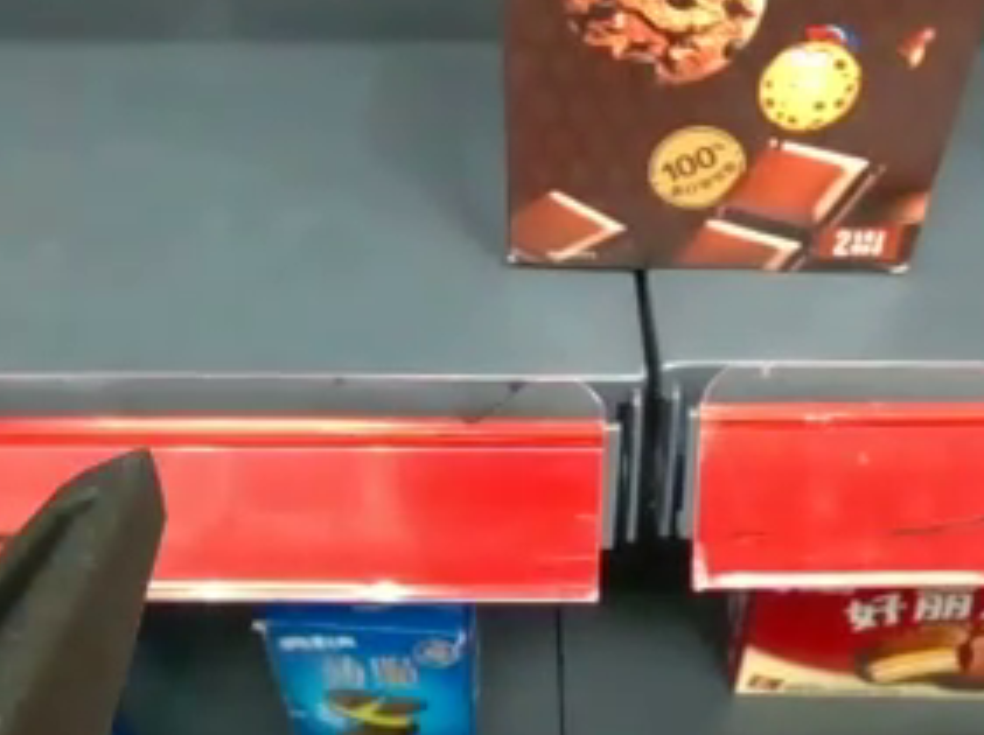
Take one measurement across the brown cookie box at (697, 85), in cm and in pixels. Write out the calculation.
Real span ~ 8.8 cm
Edge pixels: (506, 85), (964, 85)
Span in pixels = 964 - 506 = 458 px
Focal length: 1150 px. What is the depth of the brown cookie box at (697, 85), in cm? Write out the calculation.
Distance from the camera = focal length * real span / span in pixels = 1150 * 8.8 / 458 = 22.1 cm
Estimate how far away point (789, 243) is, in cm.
25.0
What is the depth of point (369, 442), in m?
0.235
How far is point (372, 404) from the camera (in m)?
0.239
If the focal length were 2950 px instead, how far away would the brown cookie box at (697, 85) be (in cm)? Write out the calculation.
Distance from the camera = focal length * real span / span in pixels = 2950 * 8.8 / 458 = 56.7 cm
